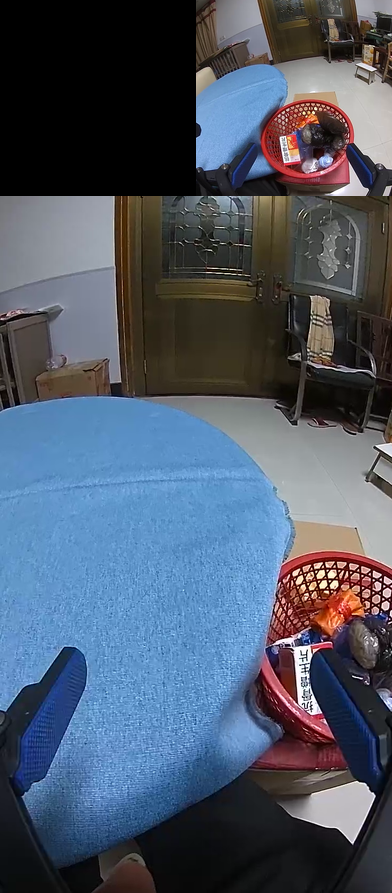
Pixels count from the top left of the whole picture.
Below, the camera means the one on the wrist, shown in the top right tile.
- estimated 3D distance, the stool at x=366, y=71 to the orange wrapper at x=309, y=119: 1408 mm
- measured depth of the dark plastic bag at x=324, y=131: 242 mm
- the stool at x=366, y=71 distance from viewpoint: 1250 mm
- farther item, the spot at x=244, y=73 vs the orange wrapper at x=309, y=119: The spot at x=244, y=73
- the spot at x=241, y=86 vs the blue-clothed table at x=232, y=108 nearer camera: The blue-clothed table at x=232, y=108
